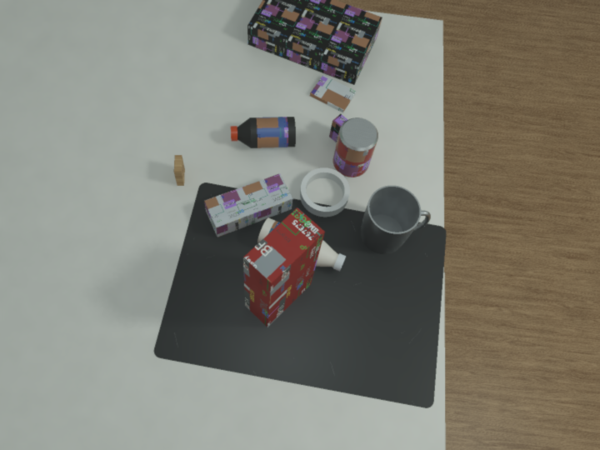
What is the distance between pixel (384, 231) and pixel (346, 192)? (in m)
0.16
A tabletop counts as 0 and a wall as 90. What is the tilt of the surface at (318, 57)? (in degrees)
90
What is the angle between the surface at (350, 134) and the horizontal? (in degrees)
0
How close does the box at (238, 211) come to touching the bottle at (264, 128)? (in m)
0.07
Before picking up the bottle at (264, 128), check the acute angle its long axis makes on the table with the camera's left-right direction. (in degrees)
5
